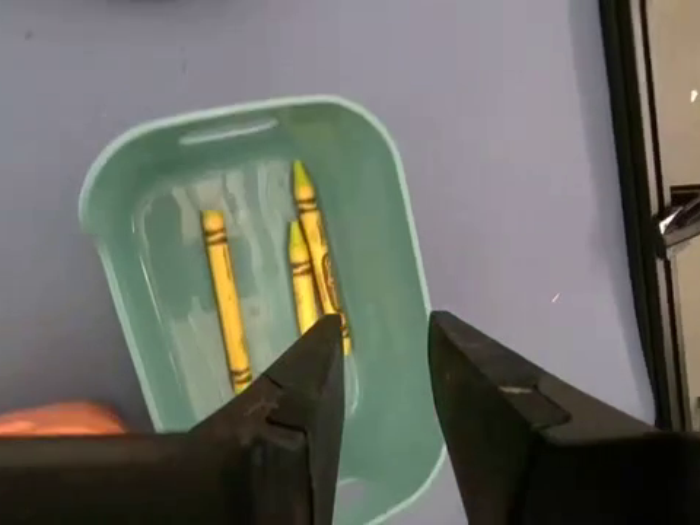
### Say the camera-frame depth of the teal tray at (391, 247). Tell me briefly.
The teal tray at (391, 247) sits 18.1 centimeters from the camera.

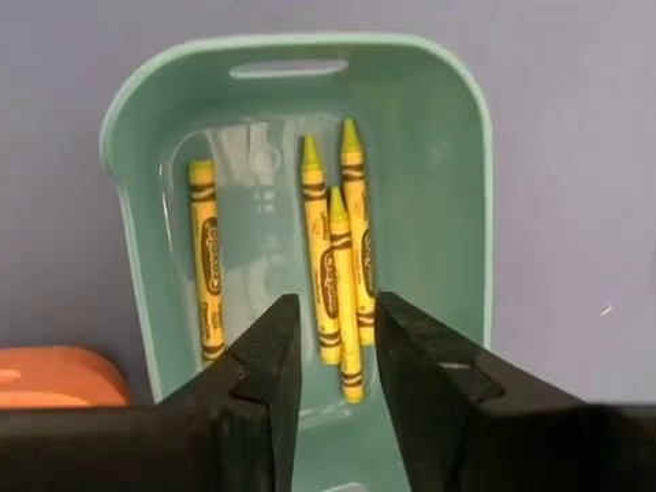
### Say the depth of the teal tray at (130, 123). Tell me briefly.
The teal tray at (130, 123) sits 10.5 centimeters from the camera.

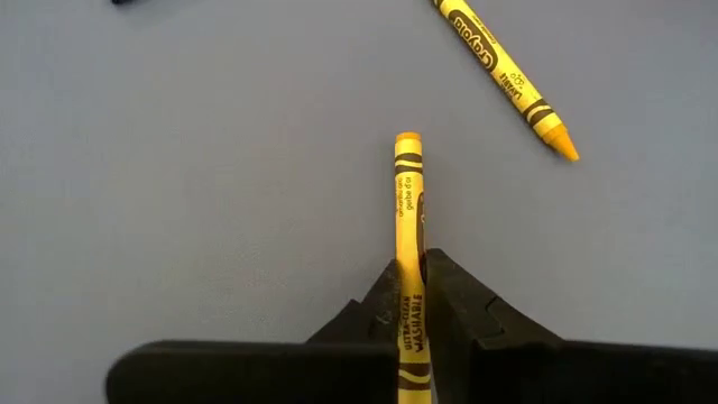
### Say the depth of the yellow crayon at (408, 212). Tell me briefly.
The yellow crayon at (408, 212) sits 10.5 centimeters from the camera.

